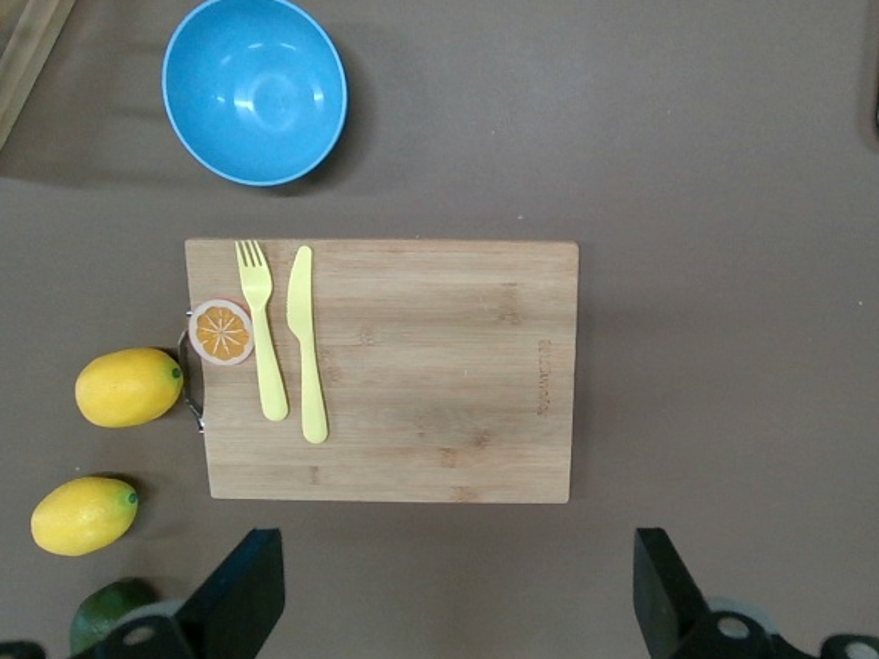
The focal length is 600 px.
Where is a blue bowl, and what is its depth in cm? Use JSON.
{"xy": [251, 77], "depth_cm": 46.5}
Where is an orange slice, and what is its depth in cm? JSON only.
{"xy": [220, 328], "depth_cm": 50.6}
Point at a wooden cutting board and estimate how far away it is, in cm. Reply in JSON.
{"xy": [447, 336], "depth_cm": 51.1}
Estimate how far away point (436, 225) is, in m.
0.505
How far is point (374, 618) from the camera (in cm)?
58.2
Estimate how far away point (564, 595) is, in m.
0.577
